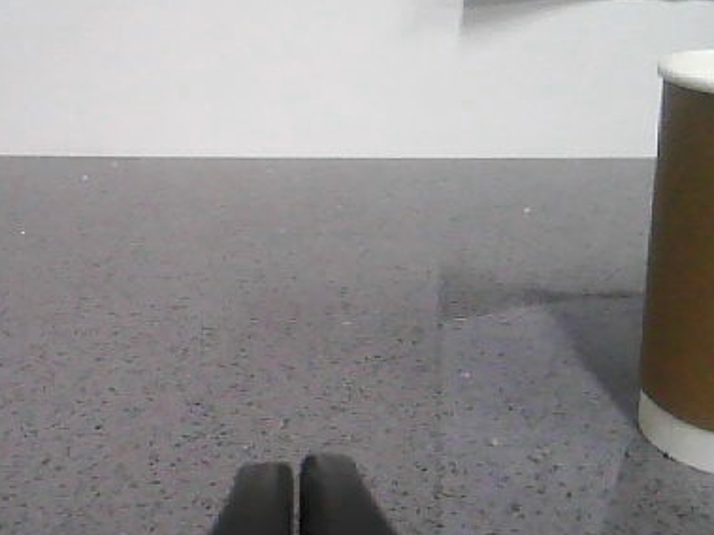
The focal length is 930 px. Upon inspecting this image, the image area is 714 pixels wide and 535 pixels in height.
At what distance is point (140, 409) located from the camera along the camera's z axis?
331mm

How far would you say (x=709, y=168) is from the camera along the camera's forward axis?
29.1cm

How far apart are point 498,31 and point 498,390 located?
1.207 feet

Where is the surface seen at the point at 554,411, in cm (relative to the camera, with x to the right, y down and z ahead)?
(7.1, 5.2, 34.4)

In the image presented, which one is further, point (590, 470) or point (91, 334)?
point (91, 334)

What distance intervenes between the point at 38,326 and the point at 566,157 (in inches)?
16.89

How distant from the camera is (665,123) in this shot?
0.307 meters

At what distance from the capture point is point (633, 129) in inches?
27.15

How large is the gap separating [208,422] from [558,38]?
0.442m

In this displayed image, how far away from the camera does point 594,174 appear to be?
65.2cm

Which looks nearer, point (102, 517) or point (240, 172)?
point (102, 517)

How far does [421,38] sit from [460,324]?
303 millimetres

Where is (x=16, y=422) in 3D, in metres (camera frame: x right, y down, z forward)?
(-0.119, 0.055, 0.319)

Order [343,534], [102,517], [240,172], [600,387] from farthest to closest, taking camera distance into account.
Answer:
[240,172], [600,387], [102,517], [343,534]

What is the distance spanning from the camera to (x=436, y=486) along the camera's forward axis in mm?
296

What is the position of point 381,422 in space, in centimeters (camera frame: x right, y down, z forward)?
(0.9, 5.5, 33.2)

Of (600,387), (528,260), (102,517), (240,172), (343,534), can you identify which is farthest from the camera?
(240,172)

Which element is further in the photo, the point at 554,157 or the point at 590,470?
the point at 554,157

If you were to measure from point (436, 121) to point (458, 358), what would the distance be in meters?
0.326

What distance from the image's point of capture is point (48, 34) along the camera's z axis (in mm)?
626

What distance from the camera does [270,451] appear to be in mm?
307

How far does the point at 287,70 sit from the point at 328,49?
32 millimetres

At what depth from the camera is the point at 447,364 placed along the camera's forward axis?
377 millimetres
